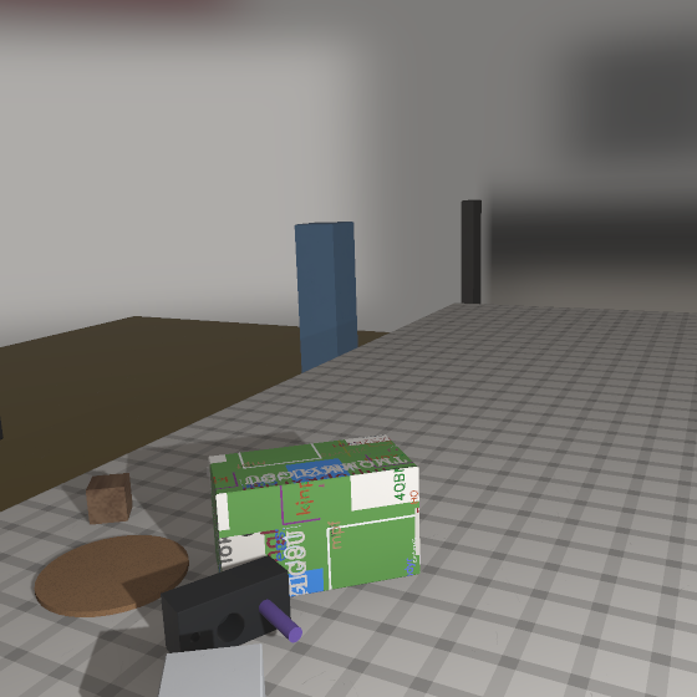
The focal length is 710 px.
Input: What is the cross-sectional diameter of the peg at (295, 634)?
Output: 0.01 m
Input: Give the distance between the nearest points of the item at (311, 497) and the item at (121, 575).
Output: 0.02 m
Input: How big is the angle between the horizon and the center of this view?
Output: 12 degrees
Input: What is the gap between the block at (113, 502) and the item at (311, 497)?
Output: 0.11 m
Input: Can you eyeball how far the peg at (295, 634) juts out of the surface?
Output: 0.03 m
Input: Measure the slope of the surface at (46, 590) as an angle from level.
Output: 0 degrees
